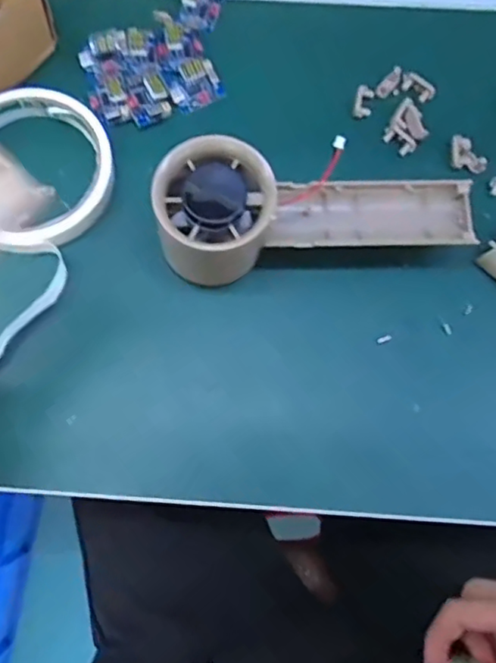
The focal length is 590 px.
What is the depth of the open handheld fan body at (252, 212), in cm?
30.0
